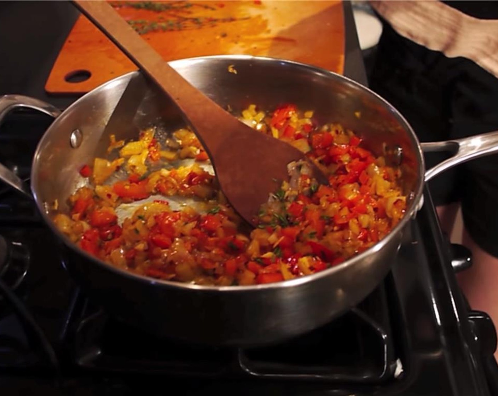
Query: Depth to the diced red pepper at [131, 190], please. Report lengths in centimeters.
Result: 60.7 centimeters
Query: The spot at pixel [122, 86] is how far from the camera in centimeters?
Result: 60.4 centimeters
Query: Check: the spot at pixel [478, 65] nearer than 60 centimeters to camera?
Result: no
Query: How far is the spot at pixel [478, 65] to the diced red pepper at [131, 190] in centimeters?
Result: 32.4 centimeters
